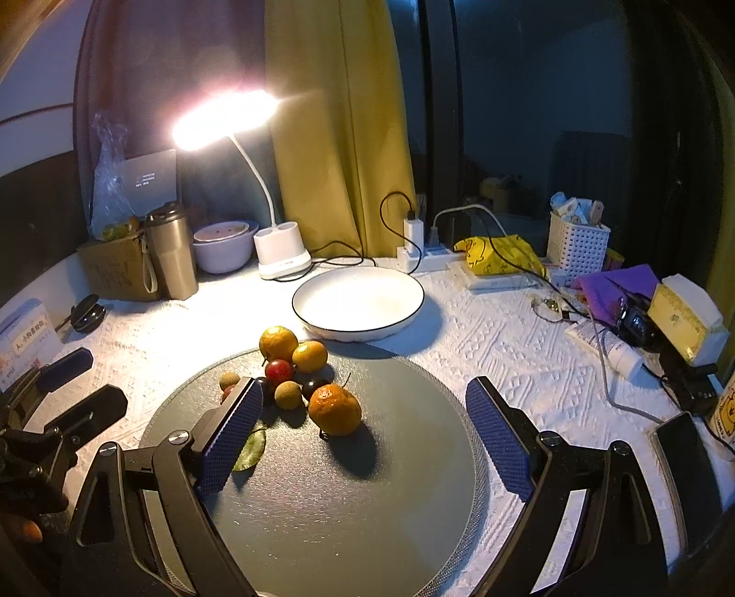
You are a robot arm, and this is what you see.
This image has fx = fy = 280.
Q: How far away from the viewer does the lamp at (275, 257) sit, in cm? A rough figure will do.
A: approx. 52 centimetres
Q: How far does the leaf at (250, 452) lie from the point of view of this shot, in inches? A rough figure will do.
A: approx. 8 inches
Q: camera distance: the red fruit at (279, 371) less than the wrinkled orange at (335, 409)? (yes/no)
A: no
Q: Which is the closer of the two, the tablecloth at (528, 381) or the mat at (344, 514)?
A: the mat
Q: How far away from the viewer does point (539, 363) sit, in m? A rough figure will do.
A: approx. 0.27 metres
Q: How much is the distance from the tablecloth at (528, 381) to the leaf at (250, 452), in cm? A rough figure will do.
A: approx. 27 centimetres
